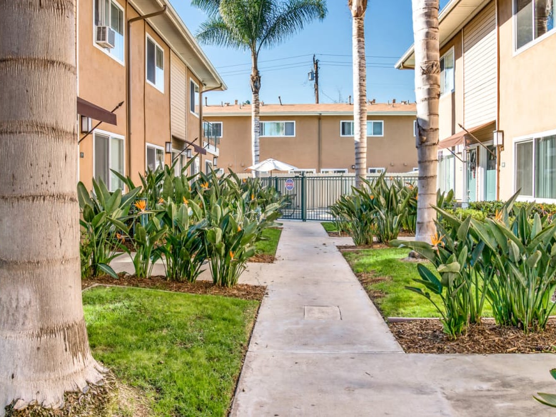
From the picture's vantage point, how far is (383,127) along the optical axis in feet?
108

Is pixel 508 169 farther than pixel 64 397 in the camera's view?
Yes

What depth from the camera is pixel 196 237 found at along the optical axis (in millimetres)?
6738

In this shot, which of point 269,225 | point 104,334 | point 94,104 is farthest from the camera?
point 94,104

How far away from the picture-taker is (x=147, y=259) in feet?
22.7

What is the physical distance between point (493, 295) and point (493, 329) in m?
0.32

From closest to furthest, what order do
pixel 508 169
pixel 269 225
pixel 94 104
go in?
pixel 269 225 → pixel 94 104 → pixel 508 169

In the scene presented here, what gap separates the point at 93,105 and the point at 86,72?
1402mm

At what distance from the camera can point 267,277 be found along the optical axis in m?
7.96

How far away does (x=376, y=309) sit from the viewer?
606 cm

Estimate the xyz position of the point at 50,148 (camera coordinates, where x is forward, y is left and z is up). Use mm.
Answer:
(2846, 1238, 326)

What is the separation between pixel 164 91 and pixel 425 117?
34.4ft

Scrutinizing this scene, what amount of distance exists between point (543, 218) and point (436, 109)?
2466 mm

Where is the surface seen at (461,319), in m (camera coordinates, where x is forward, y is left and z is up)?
(4.75, -1.66, -1.00)

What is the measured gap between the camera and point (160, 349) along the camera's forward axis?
4.21 metres

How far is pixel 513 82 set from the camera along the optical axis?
509 inches

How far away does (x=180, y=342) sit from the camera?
447 centimetres

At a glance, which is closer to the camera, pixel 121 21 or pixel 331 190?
pixel 121 21

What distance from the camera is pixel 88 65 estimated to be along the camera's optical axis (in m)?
10.9

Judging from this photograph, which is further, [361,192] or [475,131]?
[475,131]

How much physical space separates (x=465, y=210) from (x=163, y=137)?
9.81 m

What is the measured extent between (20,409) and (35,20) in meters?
2.08

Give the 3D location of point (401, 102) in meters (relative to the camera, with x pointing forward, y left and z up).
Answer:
(36.54, -8.57, 7.35)
